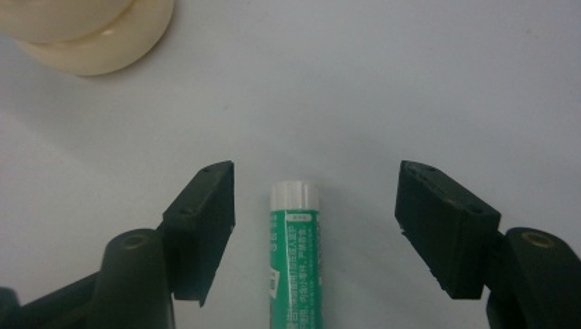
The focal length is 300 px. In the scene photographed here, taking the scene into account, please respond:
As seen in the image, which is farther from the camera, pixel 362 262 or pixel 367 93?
pixel 367 93

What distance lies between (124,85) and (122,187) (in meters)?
0.067

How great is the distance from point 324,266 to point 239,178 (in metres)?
0.068

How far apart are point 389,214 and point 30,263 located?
20.4cm

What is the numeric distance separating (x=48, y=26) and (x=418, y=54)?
0.659ft

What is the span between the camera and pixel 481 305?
5.83 inches

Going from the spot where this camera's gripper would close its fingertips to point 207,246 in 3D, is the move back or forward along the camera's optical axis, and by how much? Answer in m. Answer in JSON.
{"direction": "back", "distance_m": 0.039}

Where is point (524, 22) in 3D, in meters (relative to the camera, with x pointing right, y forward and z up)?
(0.145, 0.182, 0.088)

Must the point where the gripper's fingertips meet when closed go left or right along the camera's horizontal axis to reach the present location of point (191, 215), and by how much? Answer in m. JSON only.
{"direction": "left", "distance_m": 0.031}

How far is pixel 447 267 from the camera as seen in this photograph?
7.5cm

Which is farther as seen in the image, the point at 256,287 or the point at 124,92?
the point at 124,92

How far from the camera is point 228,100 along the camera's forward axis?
18.5cm

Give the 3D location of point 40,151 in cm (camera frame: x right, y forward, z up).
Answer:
(-15.6, 18.5, 0.8)

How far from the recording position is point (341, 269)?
0.516 ft

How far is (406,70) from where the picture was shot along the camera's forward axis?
0.593 feet

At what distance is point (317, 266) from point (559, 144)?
151 mm

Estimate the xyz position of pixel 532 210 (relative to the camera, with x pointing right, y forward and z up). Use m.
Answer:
(0.130, 0.157, -0.024)

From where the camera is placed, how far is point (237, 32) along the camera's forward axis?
0.196m

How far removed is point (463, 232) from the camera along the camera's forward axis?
7.1cm

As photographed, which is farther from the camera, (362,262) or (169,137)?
(169,137)

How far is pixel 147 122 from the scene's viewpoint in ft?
0.606

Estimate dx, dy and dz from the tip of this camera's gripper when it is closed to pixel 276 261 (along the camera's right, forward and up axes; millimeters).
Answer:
(-15, 27, -37)

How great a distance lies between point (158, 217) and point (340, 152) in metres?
0.111

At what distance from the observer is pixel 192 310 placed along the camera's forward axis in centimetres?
15.7

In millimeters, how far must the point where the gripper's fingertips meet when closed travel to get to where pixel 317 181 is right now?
57
